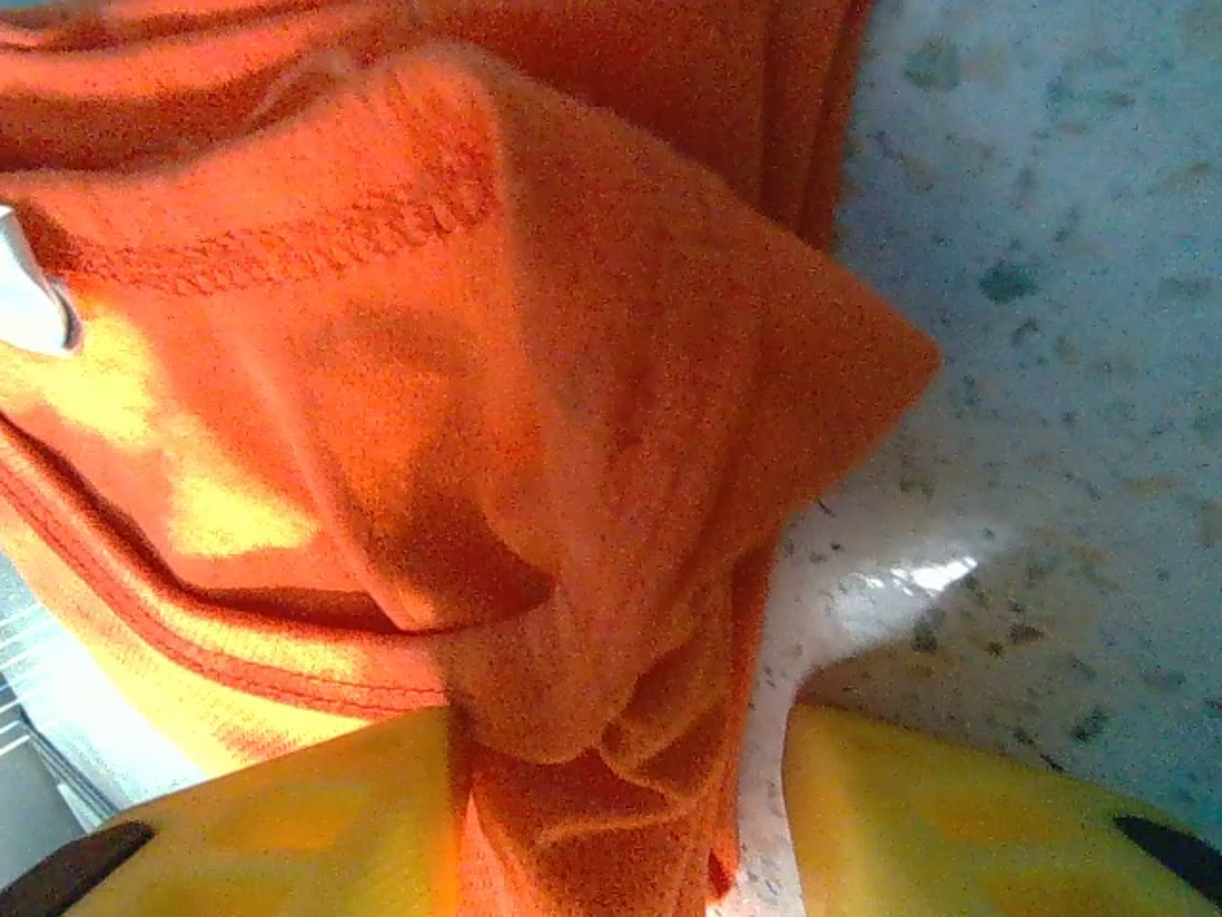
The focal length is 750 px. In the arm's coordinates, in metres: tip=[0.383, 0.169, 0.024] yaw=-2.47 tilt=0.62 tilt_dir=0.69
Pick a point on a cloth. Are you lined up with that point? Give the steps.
Cloth: at (455, 392)
Spot straight below the gripper: (624, 743)
Error right in the image ≈ -0.017 m
Error up in the image ≈ 0.045 m
Image right, in the arm's axes = (cos(yaw), sin(yaw)) = (cos(-2.47), sin(-2.47)) = (-0.783, -0.622)
Image up, in the arm's axes = (-sin(yaw), cos(yaw)) = (0.622, -0.783)
Move = error right × image right + error up × image up = -0.017 × (-0.783, -0.622) + 0.045 × (0.622, -0.783) = (0.041, -0.025) m
Goal = tip + move = (0.383, 0.169) + (0.041, -0.025) = (0.424, 0.144) m
Distance to move = √(0.041² + (-0.025)²) = 0.048 m
Lined up (within 0.02 m)? 0.048 ≥ 0.02, so no
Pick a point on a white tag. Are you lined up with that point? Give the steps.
White tag: at (35, 314)
Spot straight below the gripper: (624, 743)
Error right in the image ≈ -0.068 m
Error up in the image ≈ 0.051 m
Image right, in the arm's axes = (cos(yaw), sin(yaw)) = (cos(-2.47), sin(-2.47)) = (-0.783, -0.622)
Image up, in the arm's axes = (-sin(yaw), cos(yaw)) = (0.622, -0.783)
Move = error right × image right + error up × image up = -0.068 × (-0.783, -0.622) + 0.051 × (0.622, -0.783) = (0.085, 0.002) m
Goal = tip + move = (0.383, 0.169) + (0.085, 0.002) = (0.468, 0.171) m
Distance to move = √(0.085² + 0.002²) = 0.085 m
Lined up (within 0.02 m)? 0.085 ≥ 0.02, so no
